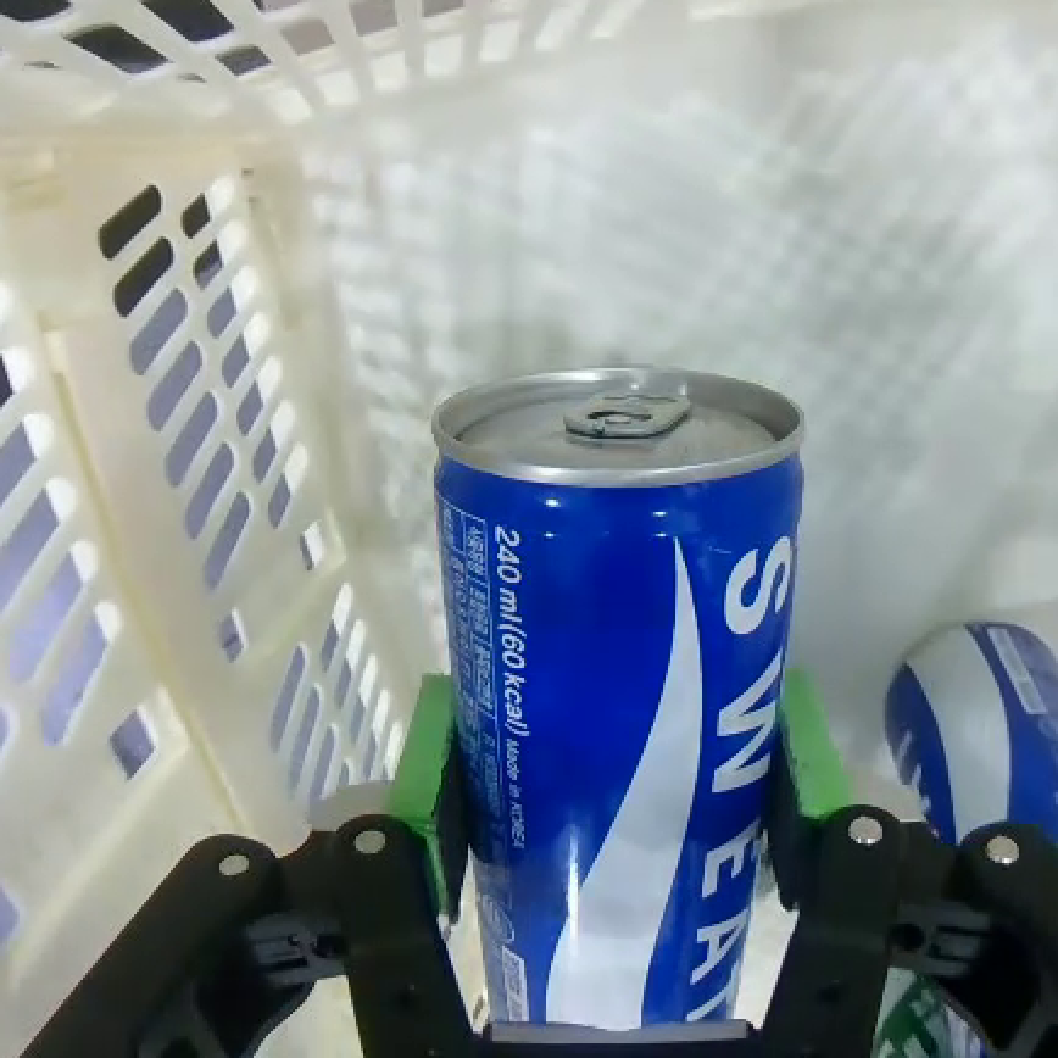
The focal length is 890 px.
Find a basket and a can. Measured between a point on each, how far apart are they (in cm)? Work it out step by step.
Basket: pixel (184, 186), depth ≈ 16.9 cm
Can: pixel (615, 503), depth ≈ 10.2 cm
Gap in the image plane ≈ 10.9 cm
Depth gap = 16.9 - 10.2 = 6.7 cm
Total distance = √(gap in the image plane² + depth gap²) = √(10.9² + 6.7²) = 12.8 cm
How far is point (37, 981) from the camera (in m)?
0.098
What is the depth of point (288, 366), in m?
0.208
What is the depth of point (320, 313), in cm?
21.2
